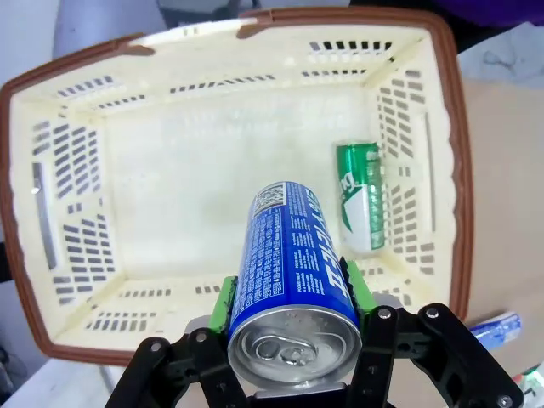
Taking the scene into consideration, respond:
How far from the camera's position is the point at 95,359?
0.21 m

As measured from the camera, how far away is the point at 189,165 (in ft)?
1.27

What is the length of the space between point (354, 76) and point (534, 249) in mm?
445

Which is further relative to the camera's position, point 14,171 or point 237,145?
point 237,145

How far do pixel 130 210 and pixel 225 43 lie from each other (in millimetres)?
278

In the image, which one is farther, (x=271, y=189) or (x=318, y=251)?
(x=271, y=189)

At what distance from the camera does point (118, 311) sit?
1.010 ft

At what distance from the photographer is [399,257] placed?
331mm

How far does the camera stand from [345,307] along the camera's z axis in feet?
0.34

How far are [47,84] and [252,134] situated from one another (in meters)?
0.25

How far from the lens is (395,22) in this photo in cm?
18.1

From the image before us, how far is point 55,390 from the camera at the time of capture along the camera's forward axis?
109.4 cm

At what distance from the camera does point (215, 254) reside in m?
0.40

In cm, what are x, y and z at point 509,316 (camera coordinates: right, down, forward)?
(40.7, 18.5, 39.8)

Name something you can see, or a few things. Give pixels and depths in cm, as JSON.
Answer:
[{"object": "green can", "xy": [362, 195], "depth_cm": 34.5}, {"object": "held can", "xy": [291, 259], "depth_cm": 12.3}]

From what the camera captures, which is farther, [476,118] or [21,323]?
[21,323]

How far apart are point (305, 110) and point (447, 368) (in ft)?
1.14

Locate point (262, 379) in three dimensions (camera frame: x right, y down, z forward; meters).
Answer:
(-0.004, 0.065, 0.105)
